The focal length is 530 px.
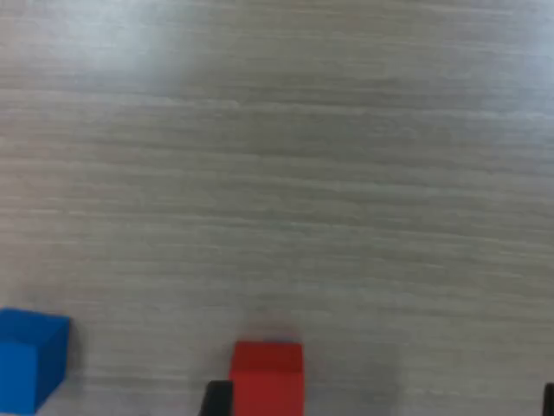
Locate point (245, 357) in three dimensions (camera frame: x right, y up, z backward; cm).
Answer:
(-1.1, -5.2, -18.7)

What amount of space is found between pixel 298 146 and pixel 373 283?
2.27 inches

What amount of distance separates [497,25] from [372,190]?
0.226 ft

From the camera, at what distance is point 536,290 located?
0.641 ft

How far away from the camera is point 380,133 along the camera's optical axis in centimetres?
18.7

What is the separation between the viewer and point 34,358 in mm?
174

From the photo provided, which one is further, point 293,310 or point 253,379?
point 293,310

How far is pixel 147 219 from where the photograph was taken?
0.193 metres

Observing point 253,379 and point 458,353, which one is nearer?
point 253,379

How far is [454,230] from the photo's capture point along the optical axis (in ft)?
0.631

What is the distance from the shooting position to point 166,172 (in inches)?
7.49

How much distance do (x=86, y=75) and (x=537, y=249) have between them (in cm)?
17.1

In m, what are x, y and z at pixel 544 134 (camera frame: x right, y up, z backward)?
(0.093, 0.026, -0.186)

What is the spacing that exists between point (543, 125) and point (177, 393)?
0.165 m

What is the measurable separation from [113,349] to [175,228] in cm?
5.3

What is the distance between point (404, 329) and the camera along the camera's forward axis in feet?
0.652

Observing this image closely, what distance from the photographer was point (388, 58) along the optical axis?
0.600 ft

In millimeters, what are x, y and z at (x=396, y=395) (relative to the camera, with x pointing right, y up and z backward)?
(46, -71, -203)

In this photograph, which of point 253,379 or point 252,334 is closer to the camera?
point 253,379

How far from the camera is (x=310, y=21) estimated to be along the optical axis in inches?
7.13

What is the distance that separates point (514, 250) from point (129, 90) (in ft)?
0.488
